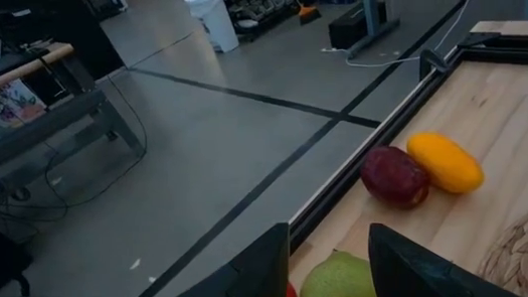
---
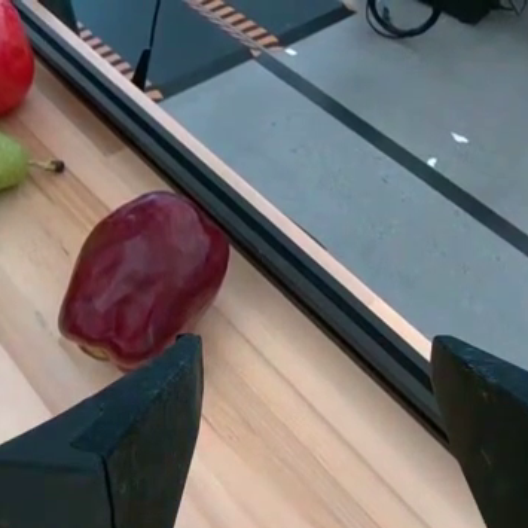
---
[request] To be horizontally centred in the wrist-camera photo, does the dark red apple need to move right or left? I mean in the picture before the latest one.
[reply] left
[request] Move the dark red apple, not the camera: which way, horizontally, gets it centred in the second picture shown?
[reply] right
